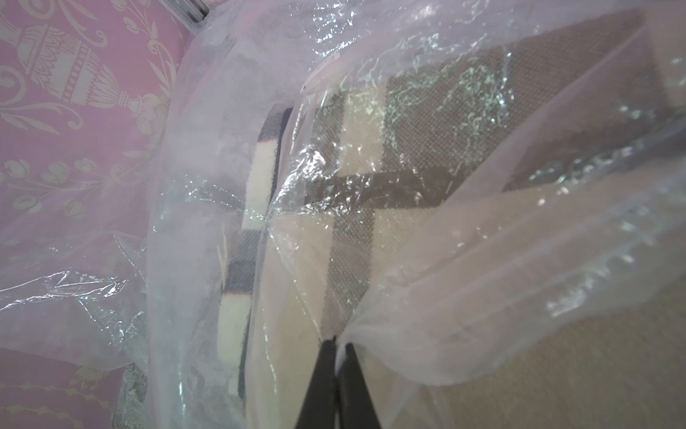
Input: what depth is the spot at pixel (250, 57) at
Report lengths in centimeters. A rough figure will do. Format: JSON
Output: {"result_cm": 35}
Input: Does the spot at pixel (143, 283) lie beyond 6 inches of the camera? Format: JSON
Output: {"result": true}
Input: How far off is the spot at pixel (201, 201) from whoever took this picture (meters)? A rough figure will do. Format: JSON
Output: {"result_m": 0.32}
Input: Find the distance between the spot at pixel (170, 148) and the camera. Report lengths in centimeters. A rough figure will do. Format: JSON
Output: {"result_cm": 37}
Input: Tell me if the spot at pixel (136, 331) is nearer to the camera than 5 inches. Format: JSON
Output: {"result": false}
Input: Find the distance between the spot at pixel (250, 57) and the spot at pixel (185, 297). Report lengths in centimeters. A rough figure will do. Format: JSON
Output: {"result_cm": 30}
